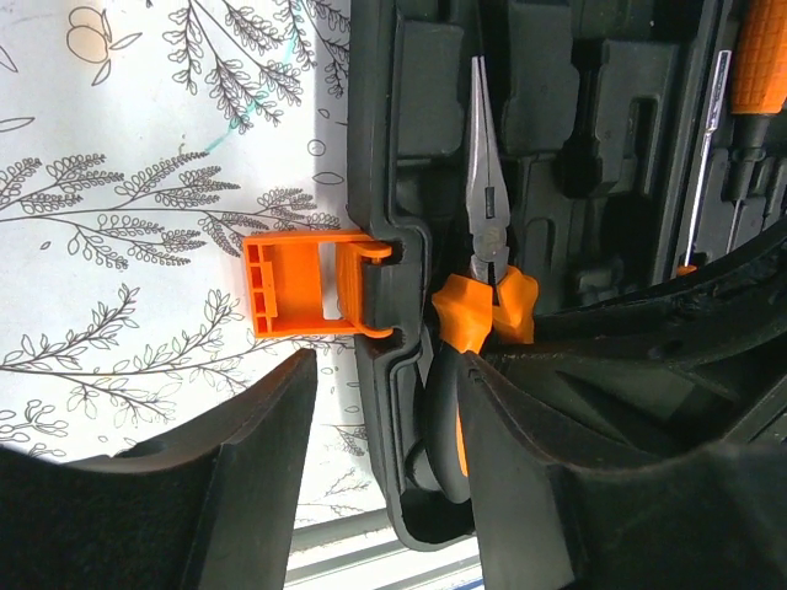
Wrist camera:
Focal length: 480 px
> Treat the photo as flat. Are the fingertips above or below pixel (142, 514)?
above
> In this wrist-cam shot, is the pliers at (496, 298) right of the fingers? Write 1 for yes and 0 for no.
1
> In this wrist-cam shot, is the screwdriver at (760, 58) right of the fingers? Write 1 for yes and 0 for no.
1
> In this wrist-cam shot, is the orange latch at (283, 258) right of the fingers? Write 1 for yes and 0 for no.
0
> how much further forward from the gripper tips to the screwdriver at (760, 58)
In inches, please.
5.7 in
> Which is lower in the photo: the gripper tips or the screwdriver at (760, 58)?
the gripper tips
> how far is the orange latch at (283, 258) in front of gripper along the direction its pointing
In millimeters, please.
38 mm
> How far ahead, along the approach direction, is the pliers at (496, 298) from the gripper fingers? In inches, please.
1.3 in
